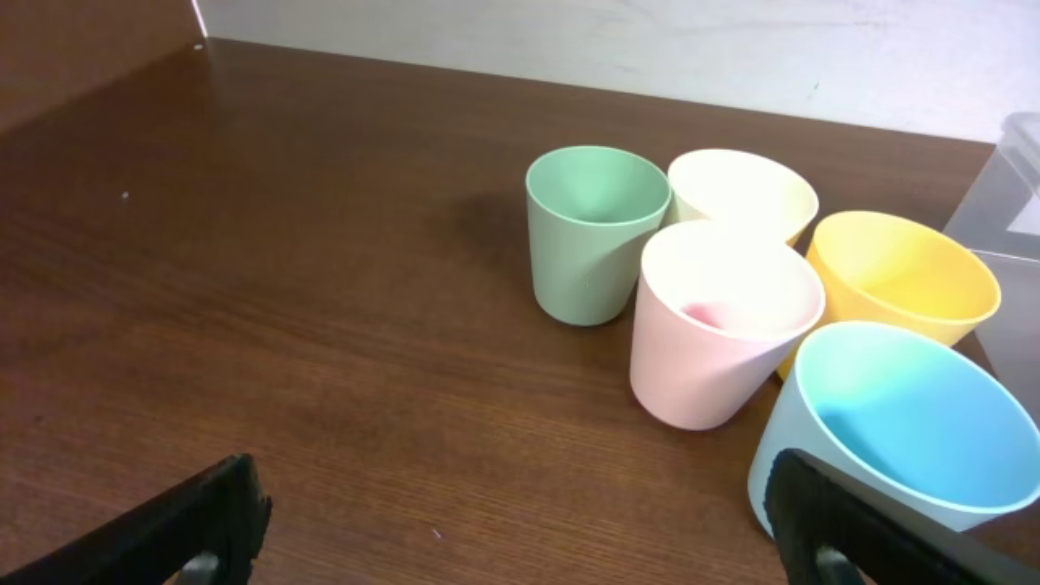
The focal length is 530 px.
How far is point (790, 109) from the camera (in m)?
0.545
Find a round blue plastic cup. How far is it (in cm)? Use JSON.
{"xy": [894, 408], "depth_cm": 22.0}
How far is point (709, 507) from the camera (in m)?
0.240
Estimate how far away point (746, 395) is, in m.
0.247
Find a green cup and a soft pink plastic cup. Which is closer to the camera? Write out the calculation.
Green cup: pixel (597, 187), depth ≈ 31.1 cm
Soft pink plastic cup: pixel (732, 298), depth ≈ 26.9 cm
Comparison: 26.9 < 31.1
Closer to the camera: soft pink plastic cup
